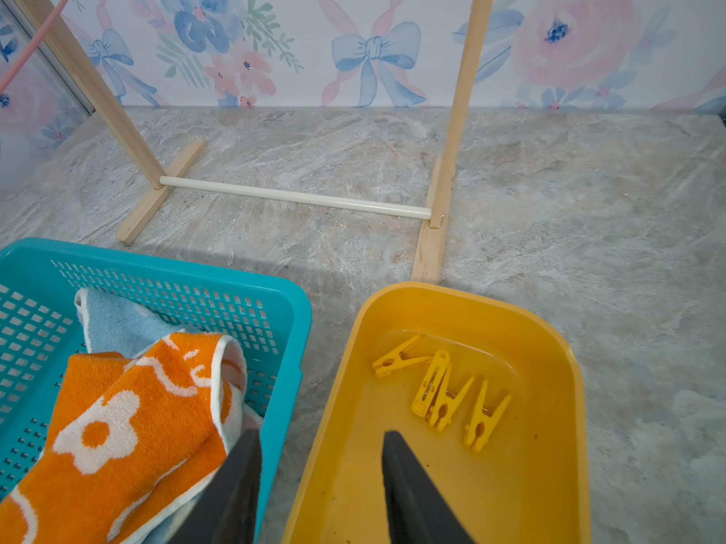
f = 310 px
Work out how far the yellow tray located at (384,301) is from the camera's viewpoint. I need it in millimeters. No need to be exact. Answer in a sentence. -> From the viewpoint of this photo, the yellow tray located at (384,301) is 286 millimetres away.
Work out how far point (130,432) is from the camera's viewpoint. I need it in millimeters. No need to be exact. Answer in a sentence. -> From the viewpoint of this photo, point (130,432) is 193 millimetres away.
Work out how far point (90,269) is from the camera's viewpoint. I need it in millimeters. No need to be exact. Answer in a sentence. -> From the viewpoint of this photo, point (90,269) is 282 millimetres away.
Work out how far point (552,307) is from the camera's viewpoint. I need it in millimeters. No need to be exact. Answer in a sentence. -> From the viewpoint of this photo, point (552,307) is 335 millimetres away.
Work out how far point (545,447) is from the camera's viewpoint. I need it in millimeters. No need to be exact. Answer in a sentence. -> From the viewpoint of this photo, point (545,447) is 244 millimetres away.
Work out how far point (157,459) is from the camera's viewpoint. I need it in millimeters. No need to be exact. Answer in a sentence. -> From the viewpoint of this photo, point (157,459) is 199 millimetres away.
